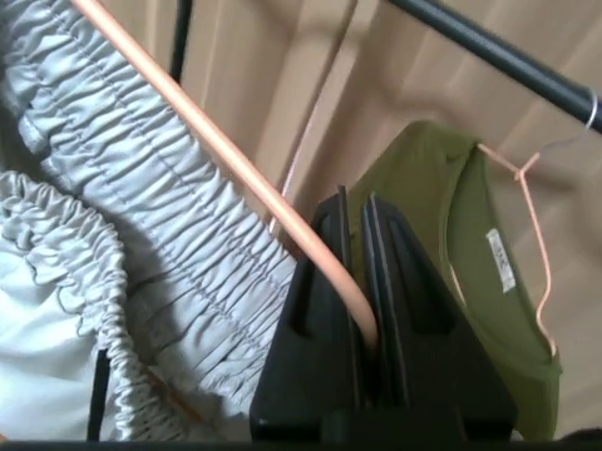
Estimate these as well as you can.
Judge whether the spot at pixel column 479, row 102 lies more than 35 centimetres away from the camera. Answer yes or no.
Yes

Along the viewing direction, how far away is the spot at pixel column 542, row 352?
31.9 centimetres

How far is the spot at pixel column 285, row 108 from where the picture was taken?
72.2 centimetres

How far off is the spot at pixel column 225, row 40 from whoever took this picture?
73.0 centimetres

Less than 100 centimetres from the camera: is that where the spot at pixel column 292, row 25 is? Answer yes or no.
Yes

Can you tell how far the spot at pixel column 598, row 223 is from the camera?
56.5 centimetres

